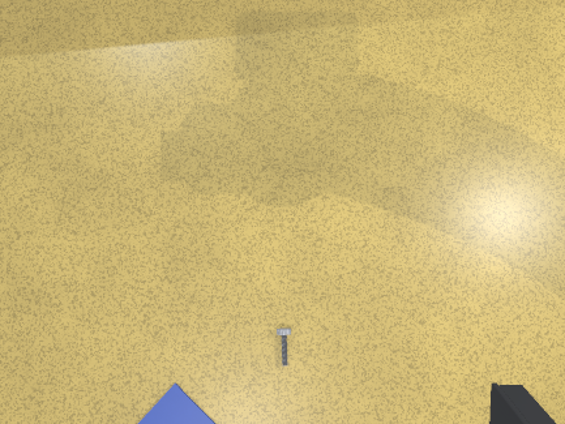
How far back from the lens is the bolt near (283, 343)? about 33.2 cm
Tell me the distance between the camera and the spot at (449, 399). about 33.7 cm
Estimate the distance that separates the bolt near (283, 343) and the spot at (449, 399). about 11.7 cm
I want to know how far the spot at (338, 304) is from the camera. about 34.4 cm
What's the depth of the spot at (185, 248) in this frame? about 34.5 cm
